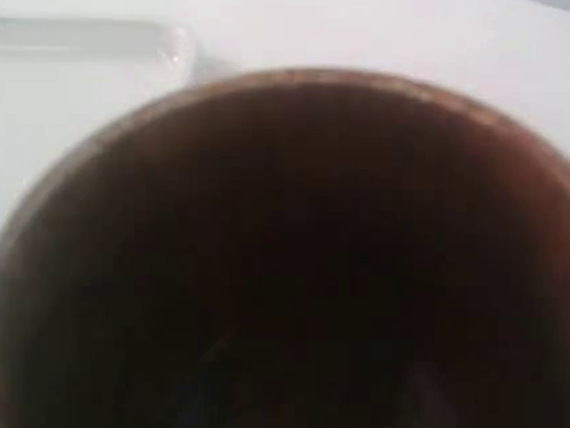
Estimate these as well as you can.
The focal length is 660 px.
Input: Tell me how far into the scene the spot at pixel (133, 61) sits, measured from the camera.
Output: 12.4 inches
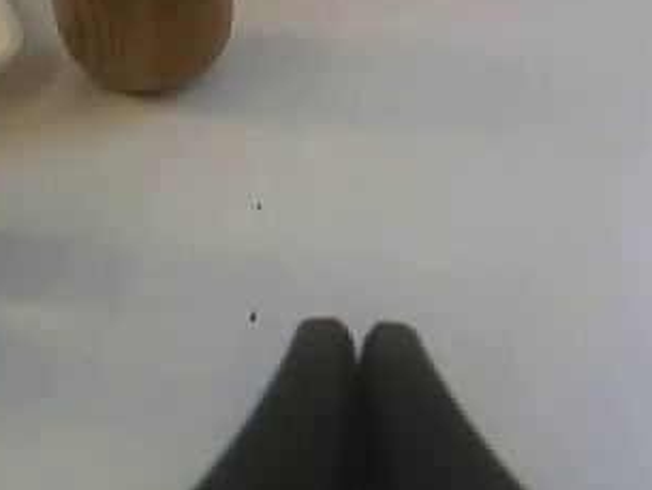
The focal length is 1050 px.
Input: Tell me how far into the scene the spot at pixel (565, 403) sits, measured from the camera.
Output: 13.2 inches
